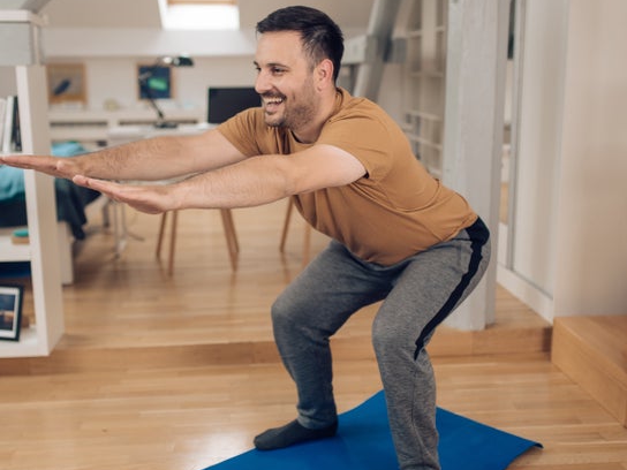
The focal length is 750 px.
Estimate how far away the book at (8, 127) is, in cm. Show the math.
Edge pixels: (11, 95), (7, 152)
Actual size ≈ 22.1 cm
Size in the image = √((11 - 7)² + (152 - 95)²) = 57 px
Depth = focal length · actual size / size in the image = 750 · 22.1 / 57 = 290.8 cm
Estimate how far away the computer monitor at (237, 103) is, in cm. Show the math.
Edge pixels: (206, 105), (260, 105)
Actual size ≈ 33.3 cm
Size in the image = 260 - 206 = 54 px
Depth = focal length · actual size / size in the image = 750 · 33.3 / 54 = 462.5 cm
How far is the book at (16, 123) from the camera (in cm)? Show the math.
Edge pixels: (13, 96), (17, 151)
Actual size ≈ 21.6 cm
Size in the image = √((17 - 13)² + (151 - 96)²) = 55 px
Depth = focal length · actual size / size in the image = 750 · 21.6 / 55 = 294.5 cm
